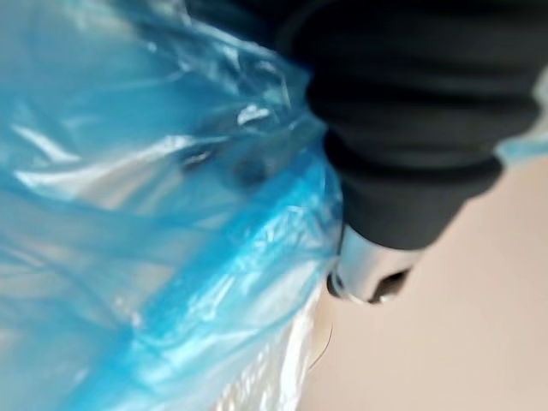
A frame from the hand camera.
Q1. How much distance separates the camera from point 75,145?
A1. 7.0 in.

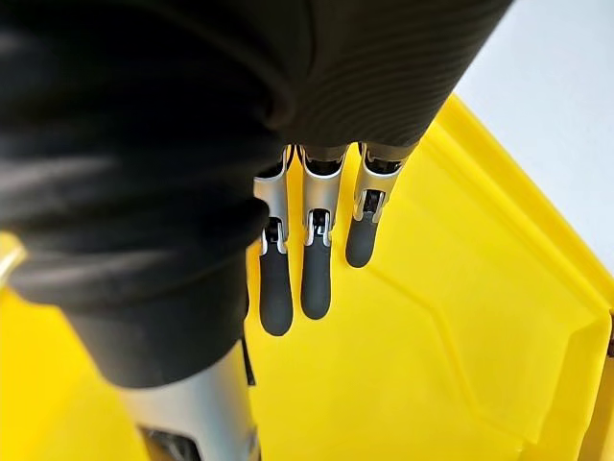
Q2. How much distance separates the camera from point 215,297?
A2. 2.2 in.

